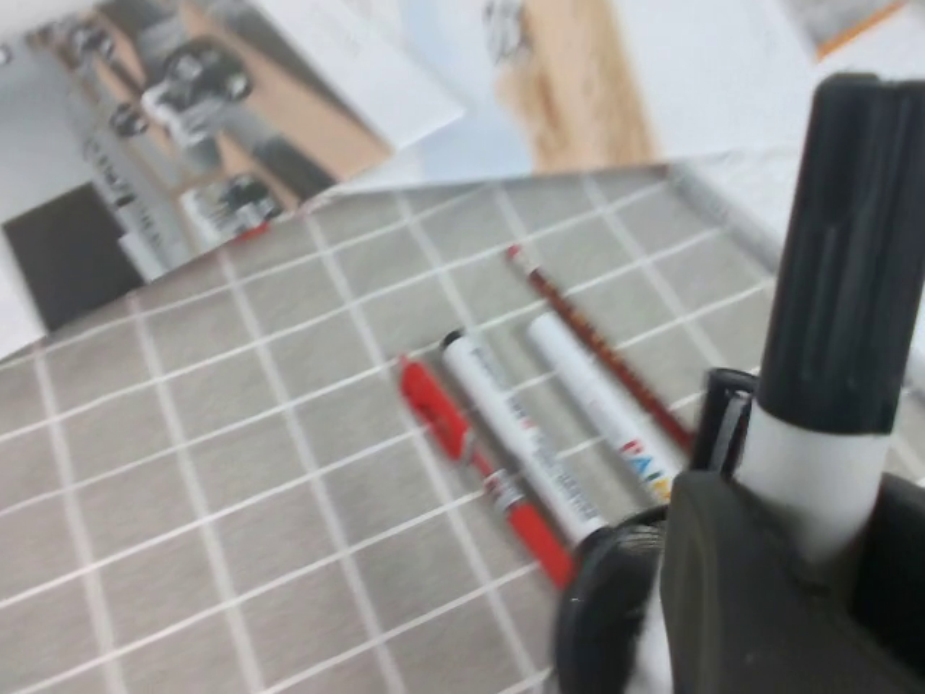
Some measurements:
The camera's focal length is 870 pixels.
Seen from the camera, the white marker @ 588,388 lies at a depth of 39.9 cm.
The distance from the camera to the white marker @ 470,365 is 39.9 cm.
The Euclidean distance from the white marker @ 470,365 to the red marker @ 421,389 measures 2.5 cm.
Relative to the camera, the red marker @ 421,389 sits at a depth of 39.9 cm.
